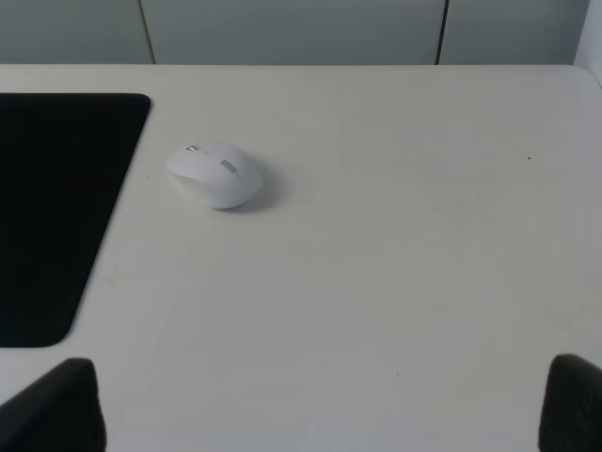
The separation between the fingertips and the mouse at pixel <216, 167> measures 398 millimeters.
